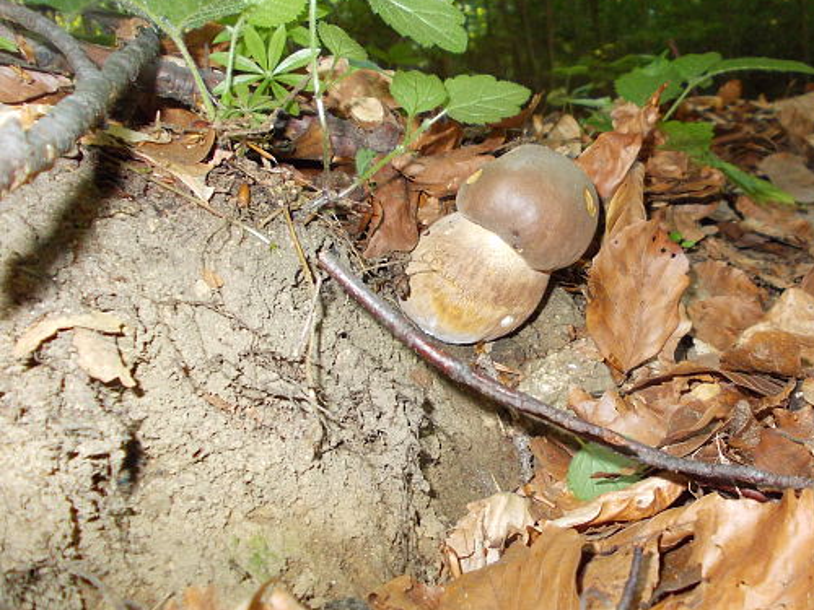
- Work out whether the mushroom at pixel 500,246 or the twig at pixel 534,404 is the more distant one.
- the mushroom
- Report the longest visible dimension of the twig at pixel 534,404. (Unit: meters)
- 0.176 metres
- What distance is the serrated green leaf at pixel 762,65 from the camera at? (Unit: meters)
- 0.402 metres
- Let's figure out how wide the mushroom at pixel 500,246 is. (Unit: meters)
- 0.048 metres
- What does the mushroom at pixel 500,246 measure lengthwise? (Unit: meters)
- 0.089 metres
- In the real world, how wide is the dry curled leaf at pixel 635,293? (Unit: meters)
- 0.039 metres
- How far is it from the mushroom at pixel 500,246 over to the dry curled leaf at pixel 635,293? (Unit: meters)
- 0.063 metres
